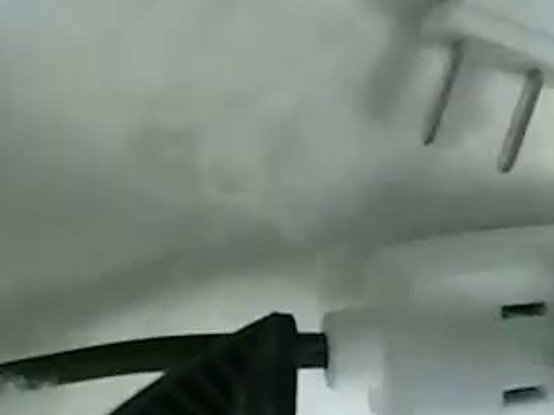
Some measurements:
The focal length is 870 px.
How far is the spot at (506,352) from the spot at (365,412)? Use centimetres.

Looks like 3.0 centimetres.

In the actual world, the spot at (172,315) is how far from the spot at (205,359)? Use centimetres.

Roughly 2.4 centimetres in a straight line.

The spot at (338,263) and the spot at (275,276): distance? Use centimetres.

Around 1.0 centimetres, point to point.

Distance of the spot at (506,352) from the lens? Use centimetres.

I'd estimate 12.3 centimetres.

Depth reading at the spot at (365,412)? Use centimetres.

14.3 centimetres, roughly.

Next: the spot at (338,263) or the spot at (205,359), which is closer to the camera?

The spot at (205,359), by the look of it.

